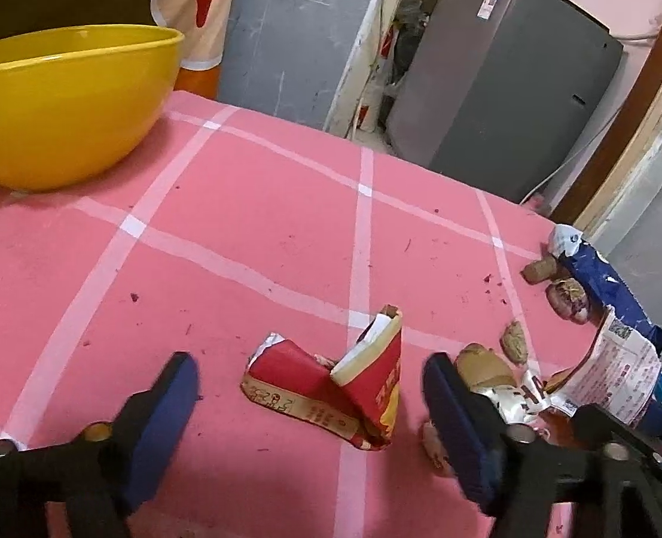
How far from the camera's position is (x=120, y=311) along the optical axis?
11.3 centimetres

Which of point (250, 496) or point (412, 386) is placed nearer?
point (250, 496)

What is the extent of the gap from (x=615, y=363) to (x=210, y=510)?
0.166 m

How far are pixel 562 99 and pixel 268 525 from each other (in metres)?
1.261

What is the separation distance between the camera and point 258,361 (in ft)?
0.363

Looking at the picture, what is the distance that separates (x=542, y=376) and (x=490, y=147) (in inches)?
41.18

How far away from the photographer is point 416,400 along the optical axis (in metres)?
0.138

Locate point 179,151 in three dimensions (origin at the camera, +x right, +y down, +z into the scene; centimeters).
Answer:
(-8.2, -6.4, 18.1)

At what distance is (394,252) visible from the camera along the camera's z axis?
199 mm

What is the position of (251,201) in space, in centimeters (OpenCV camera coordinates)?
(-4.0, -3.4, 17.9)

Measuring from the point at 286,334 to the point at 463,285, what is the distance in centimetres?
11.4

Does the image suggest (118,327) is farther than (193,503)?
Yes

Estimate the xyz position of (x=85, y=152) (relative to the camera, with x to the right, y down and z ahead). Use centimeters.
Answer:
(-10.2, -4.9, 12.3)

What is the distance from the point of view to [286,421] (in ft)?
0.372

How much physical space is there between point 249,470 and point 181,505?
24 mm

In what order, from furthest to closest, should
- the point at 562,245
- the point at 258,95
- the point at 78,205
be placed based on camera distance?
1. the point at 258,95
2. the point at 562,245
3. the point at 78,205

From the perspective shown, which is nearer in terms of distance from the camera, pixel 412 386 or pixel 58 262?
pixel 58 262

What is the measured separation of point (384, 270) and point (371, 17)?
1.663 ft

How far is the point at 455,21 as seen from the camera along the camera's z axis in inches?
37.48

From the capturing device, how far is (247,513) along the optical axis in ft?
0.284

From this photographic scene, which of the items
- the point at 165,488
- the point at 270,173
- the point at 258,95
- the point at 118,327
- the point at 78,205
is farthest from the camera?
the point at 258,95

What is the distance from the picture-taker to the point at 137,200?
14.7cm

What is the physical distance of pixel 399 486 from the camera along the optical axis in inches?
4.28
